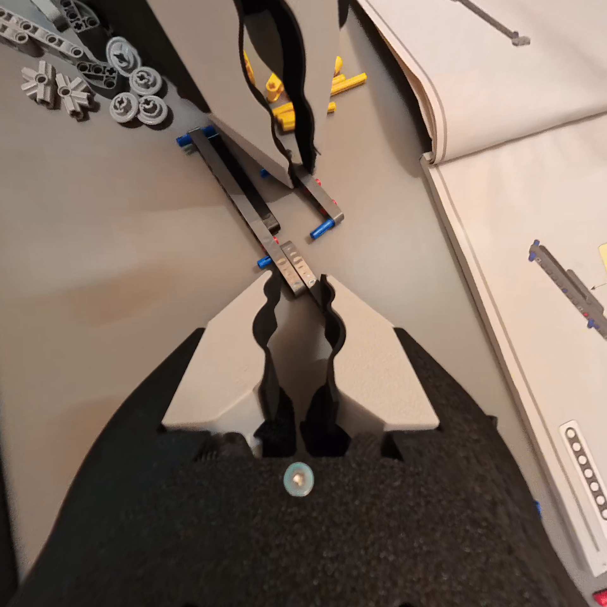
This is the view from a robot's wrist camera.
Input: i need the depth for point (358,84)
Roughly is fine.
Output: It's roughly 7 in from the lens.
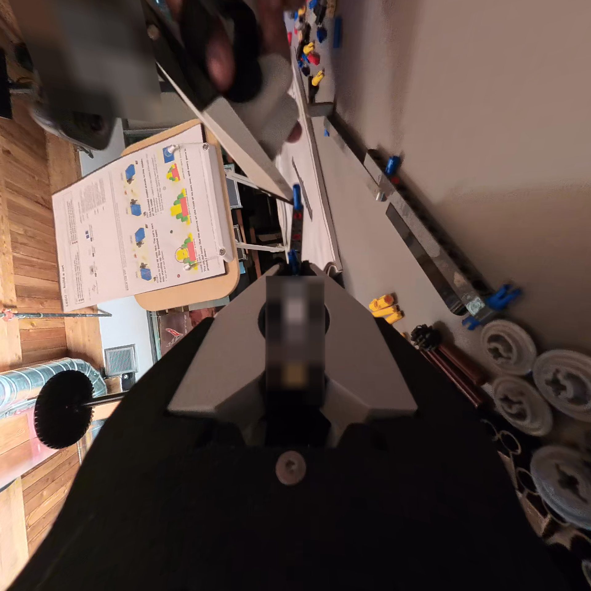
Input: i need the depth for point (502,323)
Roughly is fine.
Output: It's roughly 3 in from the lens.
